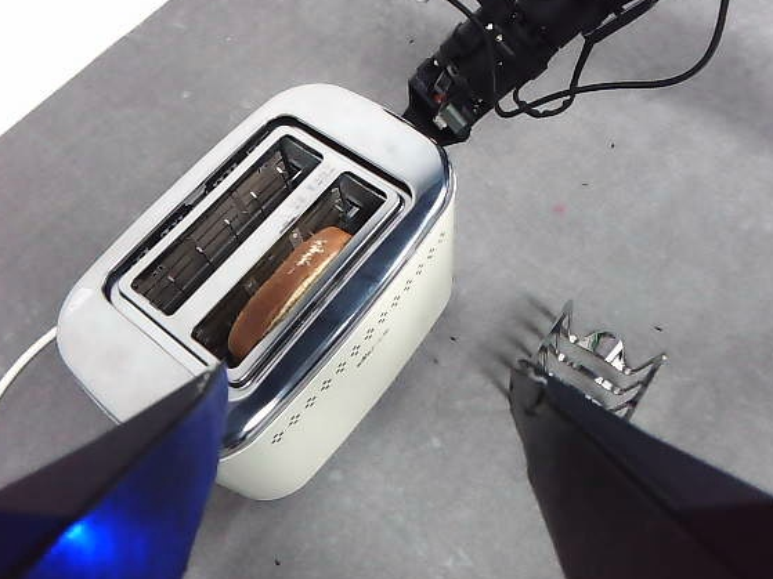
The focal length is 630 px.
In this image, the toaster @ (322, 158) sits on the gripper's left.
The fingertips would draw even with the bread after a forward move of 22.5cm.
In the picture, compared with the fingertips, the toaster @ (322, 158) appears higher.
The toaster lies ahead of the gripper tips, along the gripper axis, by 29.0cm.
